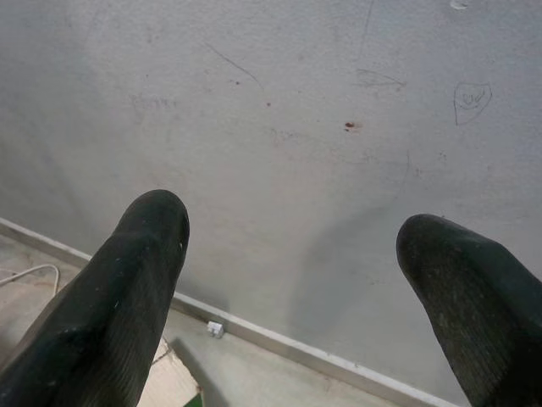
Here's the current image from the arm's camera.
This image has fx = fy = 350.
Q1. As seen in the photo, which lies farther from the camera: the point at (235,18) or the point at (515,240)? Reply in plain English.
A1. The point at (515,240).

Q2. Along the camera's optical axis, how much farther is the point at (261,362) than the point at (320,28)? Reply in plain English.
A2. Around 50.0 centimetres, I think.

Q3. Give me the range from the camera to the point at (264,69). Reply in plain English.
A3. Its depth is about 36.7 centimetres.

Q4. which of the point at (467,358) and the point at (398,183) does the camera see from farther away
Reply in plain English.
A4. The more distant is the point at (398,183).

Q5. Please estimate how far the point at (264,69) lies from the point at (467,358). Reply in plain English.
A5. It's about 34.7 centimetres.

Q6. How distant is the point at (398,183) from the point at (235,18)? Reply in plain English.
A6. Roughly 25.2 centimetres in a straight line.

